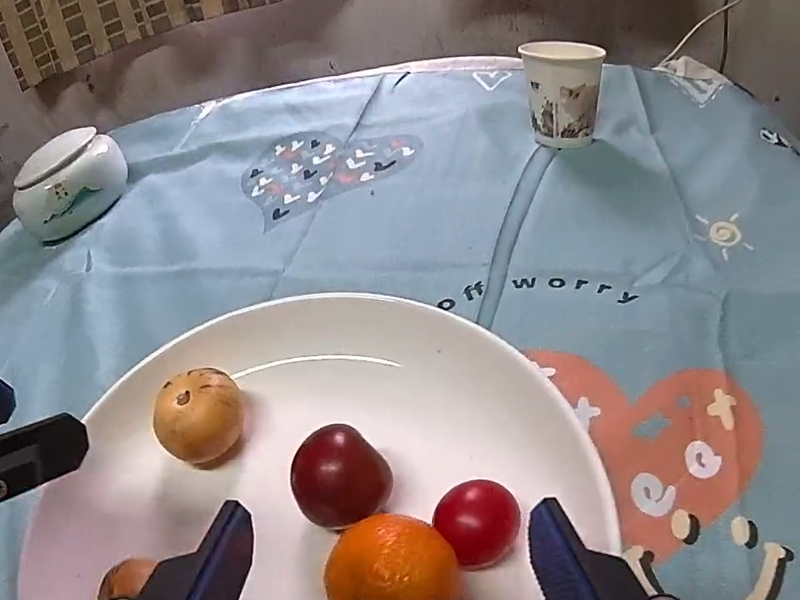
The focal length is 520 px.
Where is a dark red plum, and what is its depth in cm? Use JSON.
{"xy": [338, 475], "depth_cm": 18.6}
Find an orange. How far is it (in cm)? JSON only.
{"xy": [391, 577], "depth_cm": 15.0}
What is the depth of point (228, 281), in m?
0.337
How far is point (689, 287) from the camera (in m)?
0.257
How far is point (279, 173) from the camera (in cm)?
43.3
